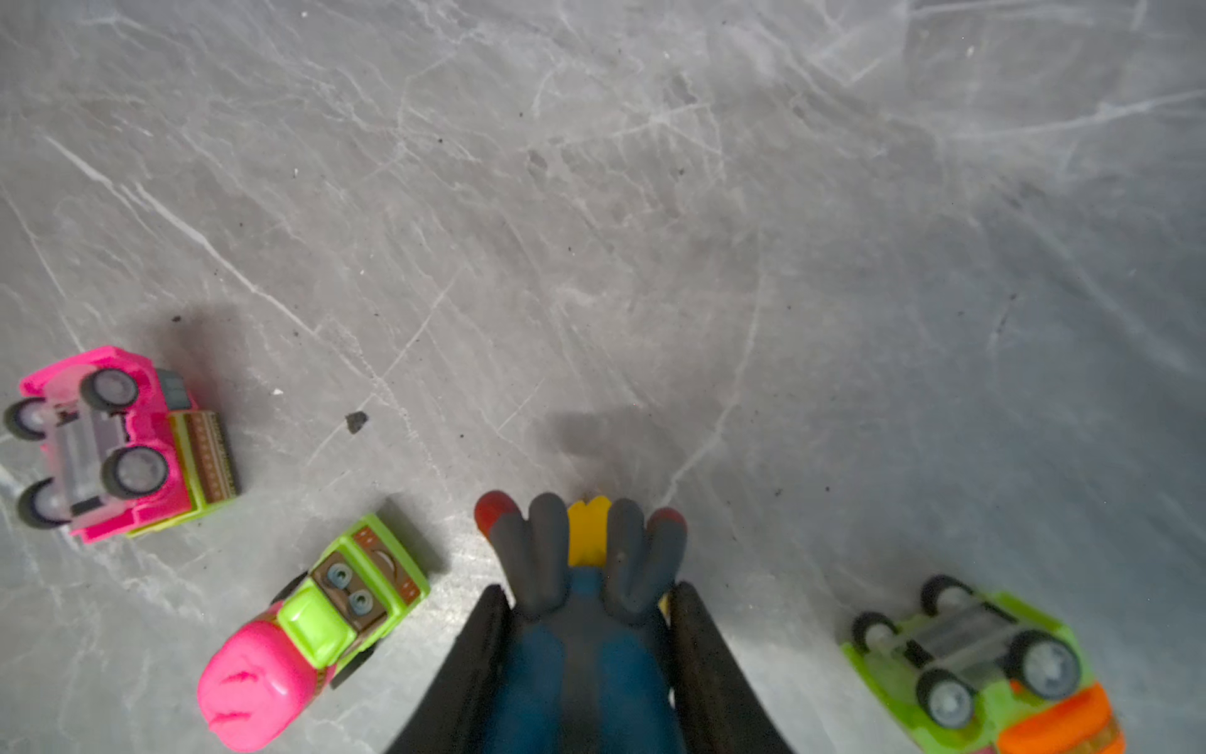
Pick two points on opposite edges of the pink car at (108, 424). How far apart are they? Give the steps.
Actual size ≈ 4.9 cm
Opposite edges: (90, 351), (135, 534)
Apparent size = √((135 - 90)² + (534 - 351)²) = 188 px
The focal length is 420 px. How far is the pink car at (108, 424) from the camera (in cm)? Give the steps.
Distance = focal length × actual size / apparent size = 420 × 4.9 / 188 = 10.9 cm
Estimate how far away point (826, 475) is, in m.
0.13
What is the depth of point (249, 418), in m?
0.14
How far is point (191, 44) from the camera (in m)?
0.15
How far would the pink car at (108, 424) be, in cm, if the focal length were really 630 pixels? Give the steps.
Distance = focal length × actual size / apparent size = 630 × 4.9 / 188 = 16.4 cm
